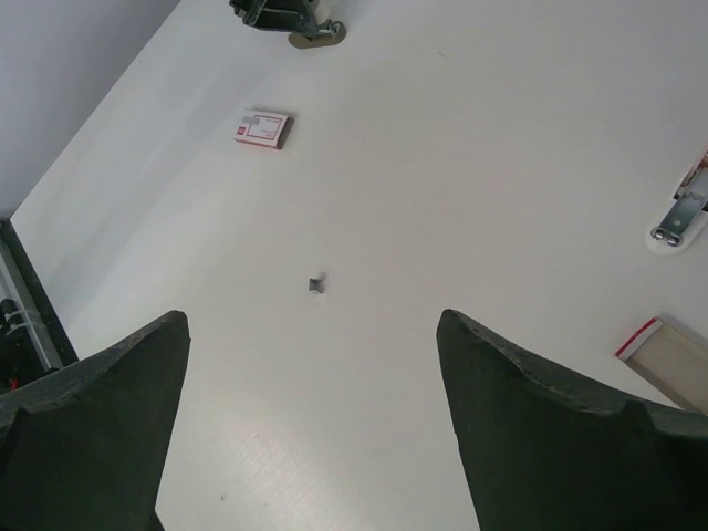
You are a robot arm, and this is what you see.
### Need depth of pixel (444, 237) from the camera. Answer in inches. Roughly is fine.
About 16 in from the camera.

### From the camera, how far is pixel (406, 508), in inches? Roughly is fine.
It's about 14 in away.

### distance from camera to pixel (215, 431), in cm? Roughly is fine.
I'd estimate 44 cm.

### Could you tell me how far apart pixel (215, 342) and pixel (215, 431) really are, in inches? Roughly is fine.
About 3 in apart.

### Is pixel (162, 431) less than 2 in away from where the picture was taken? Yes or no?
no

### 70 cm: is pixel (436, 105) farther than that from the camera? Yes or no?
no

